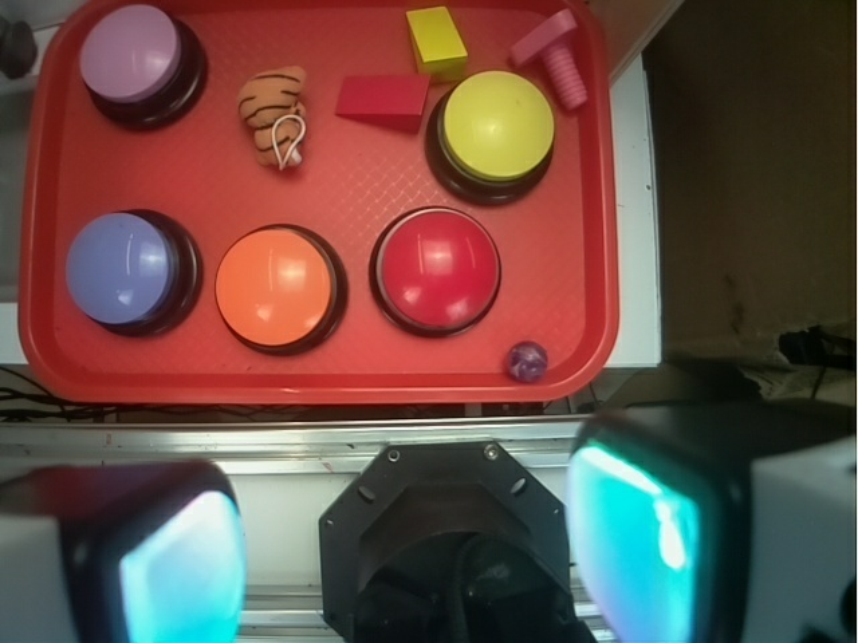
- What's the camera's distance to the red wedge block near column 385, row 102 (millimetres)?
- 289 mm
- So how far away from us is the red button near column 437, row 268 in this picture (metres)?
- 0.264 m
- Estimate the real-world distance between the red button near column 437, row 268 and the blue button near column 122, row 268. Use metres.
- 0.186 m
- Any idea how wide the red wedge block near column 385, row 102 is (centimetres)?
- 3.4 cm
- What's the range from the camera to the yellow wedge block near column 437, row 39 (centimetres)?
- 28.2 cm
